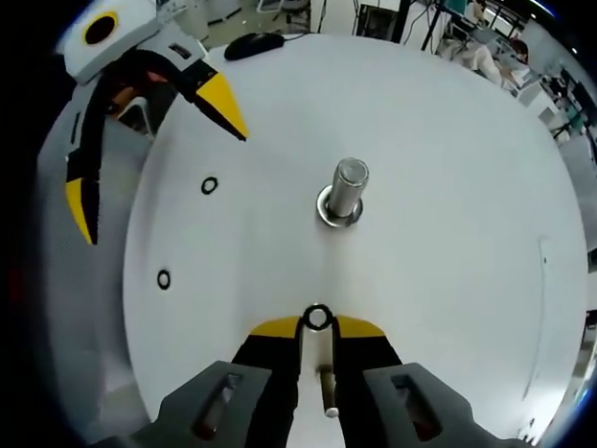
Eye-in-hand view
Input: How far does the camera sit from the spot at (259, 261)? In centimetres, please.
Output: Maybe 15.6 cm.
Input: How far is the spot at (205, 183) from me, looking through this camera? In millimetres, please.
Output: It's about 180 mm away.
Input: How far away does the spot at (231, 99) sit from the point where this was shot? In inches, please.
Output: 4.1 in.
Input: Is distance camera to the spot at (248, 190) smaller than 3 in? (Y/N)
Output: N
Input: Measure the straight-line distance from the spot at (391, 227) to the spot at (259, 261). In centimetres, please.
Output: Estimated: 11.2 cm.
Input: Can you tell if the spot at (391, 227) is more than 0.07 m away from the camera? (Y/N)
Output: Y
